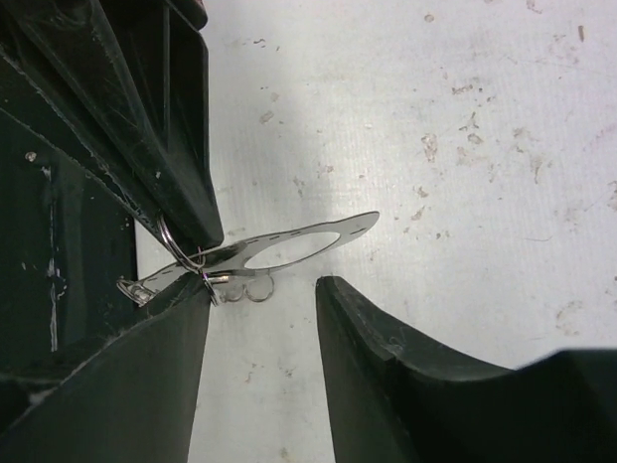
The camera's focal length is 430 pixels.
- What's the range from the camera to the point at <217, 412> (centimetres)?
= 30
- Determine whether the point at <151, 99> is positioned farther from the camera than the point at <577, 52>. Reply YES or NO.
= NO
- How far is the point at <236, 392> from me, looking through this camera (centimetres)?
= 31
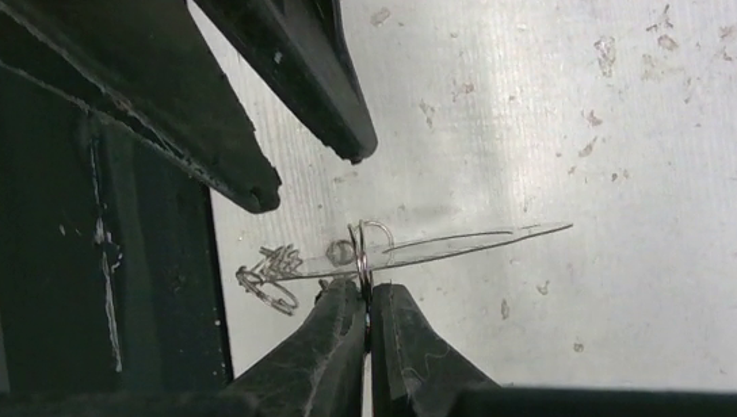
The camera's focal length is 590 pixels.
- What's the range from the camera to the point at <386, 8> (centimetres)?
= 33
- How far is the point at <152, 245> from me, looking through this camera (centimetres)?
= 34
